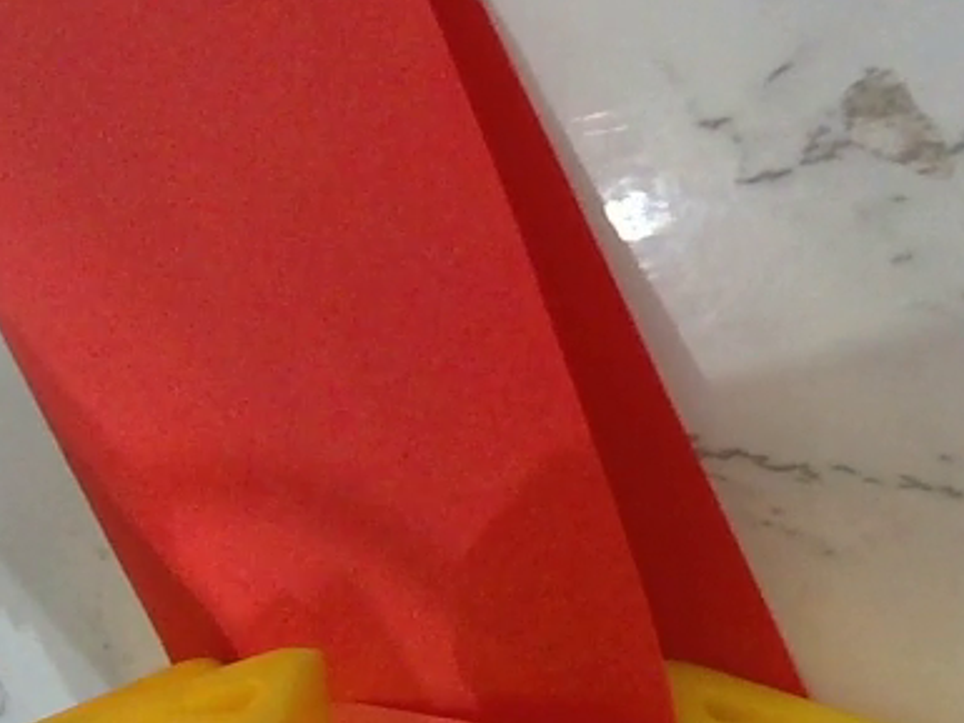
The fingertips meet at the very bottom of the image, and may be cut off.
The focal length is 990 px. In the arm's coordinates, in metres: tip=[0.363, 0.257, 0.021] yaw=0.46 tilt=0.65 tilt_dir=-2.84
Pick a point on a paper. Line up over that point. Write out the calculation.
Paper: pixel (306, 268)
Where the gripper would land: (521, 672)
Offset right in the picture ≈ -0.027 m
Offset up in the picture ≈ 0.037 m
Picture right, in the arm's axes = (cos(yaw), sin(yaw)) = (cos(0.46), sin(0.46)) = (0.896, 0.444)
Picture up, in the arm's axes = (-sin(yaw), cos(yaw)) = (-0.444, 0.896)
Move = offset right * picture right + offset up * picture up = -0.027 * (0.896, 0.444) + 0.037 * (-0.444, 0.896) = (-0.041, 0.021) m
New position = tip + move = (0.363, 0.257) + (-0.041, 0.021) = (0.322, 0.278) m
Length of the move = sqrt((-0.041)^2 + 0.021^2) = 0.046 m
Lined up already (within 0.02 m)? 0.046 >= 0.02, so no
